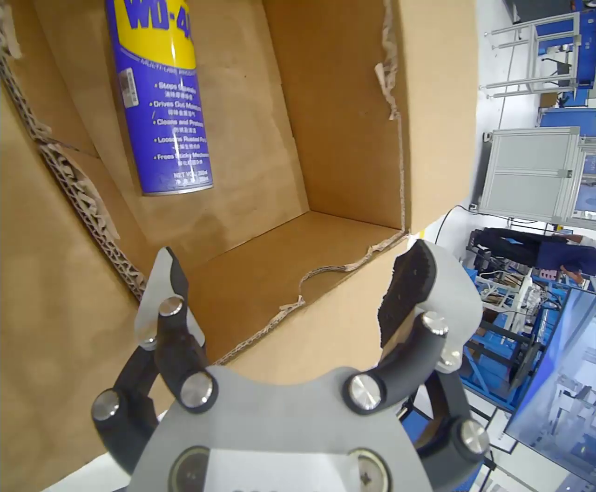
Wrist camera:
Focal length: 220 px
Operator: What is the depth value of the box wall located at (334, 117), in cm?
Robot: 22.3cm
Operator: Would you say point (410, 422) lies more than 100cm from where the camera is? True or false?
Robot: true
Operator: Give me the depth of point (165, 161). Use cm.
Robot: 17.9cm
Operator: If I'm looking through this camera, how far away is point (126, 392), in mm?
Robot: 71mm
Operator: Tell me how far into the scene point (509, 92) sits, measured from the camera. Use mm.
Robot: 2178mm
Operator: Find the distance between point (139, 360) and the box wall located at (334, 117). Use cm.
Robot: 24.5cm
